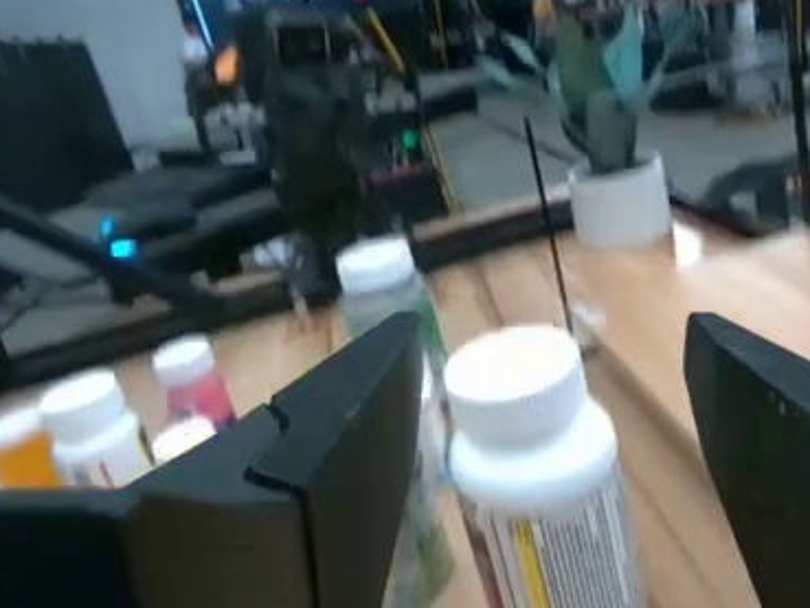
Question: In the image from the wrist camera, what shift lines the gripper up on the white cap at (512, 376) (centimetres)? Positive means right and up.
Answer: -0.5, -8.6

Question: Measured only along the gripper's pointing direction, how far away from the fingertips is the white cap at (512, 376) (centimetres)?
Answer: 12.0

Question: What's the approach distance from the fingertips to the white bottle at (532, 457) (centimetres)?
Answer: 10.5

Question: Is the arm lined up on the white bottle at (532, 457), give or take 5 centimeters? (yes/no)
Answer: no

